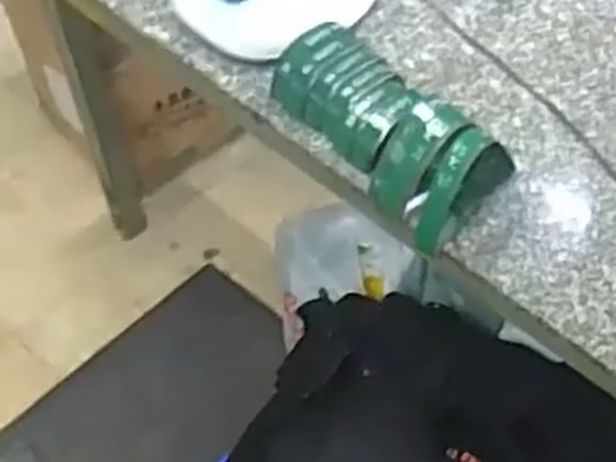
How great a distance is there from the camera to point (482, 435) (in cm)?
118.2

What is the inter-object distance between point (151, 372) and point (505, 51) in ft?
2.96

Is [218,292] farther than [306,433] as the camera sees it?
Yes

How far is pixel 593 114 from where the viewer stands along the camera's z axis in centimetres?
124.4

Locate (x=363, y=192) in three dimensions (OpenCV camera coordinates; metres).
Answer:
(0.074, -0.049, 1.182)

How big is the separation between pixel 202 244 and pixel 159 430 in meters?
0.50

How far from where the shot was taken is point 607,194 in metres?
1.16

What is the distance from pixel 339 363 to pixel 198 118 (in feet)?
2.95

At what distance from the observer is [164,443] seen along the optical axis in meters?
1.72

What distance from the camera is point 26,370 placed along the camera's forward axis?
1.93 m

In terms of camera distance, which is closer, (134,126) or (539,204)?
(539,204)

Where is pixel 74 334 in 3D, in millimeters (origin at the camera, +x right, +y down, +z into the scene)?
(-469, 213, 1978)

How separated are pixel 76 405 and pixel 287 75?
2.747 feet

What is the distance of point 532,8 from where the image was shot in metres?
1.39

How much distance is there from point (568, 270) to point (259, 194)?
1.14 m

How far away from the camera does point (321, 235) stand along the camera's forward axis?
1.70 m

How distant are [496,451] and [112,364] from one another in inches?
33.92

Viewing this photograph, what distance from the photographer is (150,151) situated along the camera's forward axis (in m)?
2.05

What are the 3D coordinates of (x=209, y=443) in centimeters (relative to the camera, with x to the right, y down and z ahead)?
(-17.3, 39.0, 172.3)

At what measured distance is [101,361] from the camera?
1.80m
